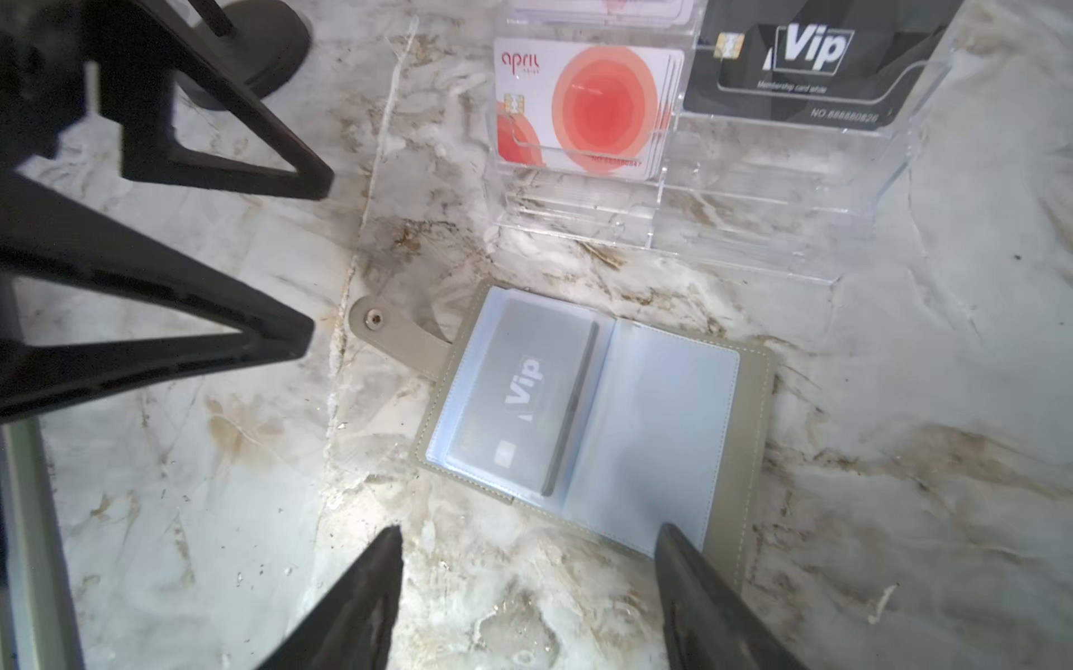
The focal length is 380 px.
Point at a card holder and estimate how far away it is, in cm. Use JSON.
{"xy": [598, 417], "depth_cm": 18.4}
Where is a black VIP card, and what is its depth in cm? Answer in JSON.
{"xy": [799, 61], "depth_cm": 16.3}
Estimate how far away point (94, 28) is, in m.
0.120
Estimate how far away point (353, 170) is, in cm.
27.0
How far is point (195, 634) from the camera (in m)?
0.180
